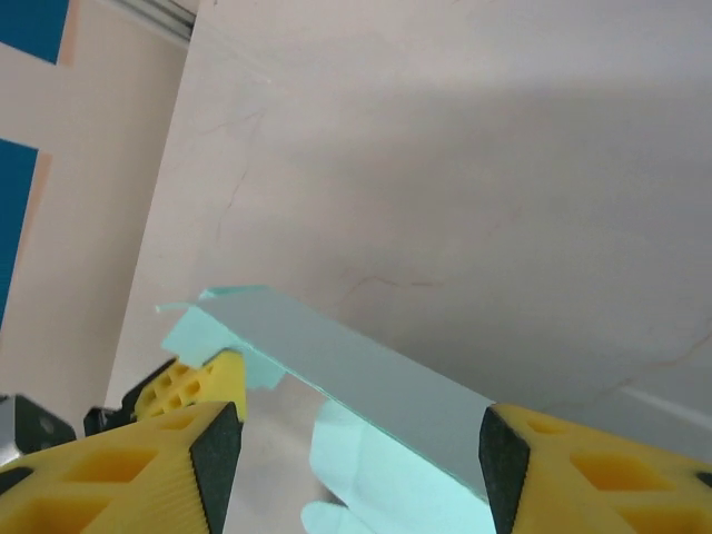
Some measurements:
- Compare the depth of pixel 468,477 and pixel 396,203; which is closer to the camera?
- pixel 468,477
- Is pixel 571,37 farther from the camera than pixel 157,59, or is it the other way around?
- pixel 157,59
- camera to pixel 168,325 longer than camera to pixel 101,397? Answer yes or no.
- no
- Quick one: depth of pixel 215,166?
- approx. 518 mm
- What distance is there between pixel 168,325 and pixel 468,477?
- approx. 488 mm
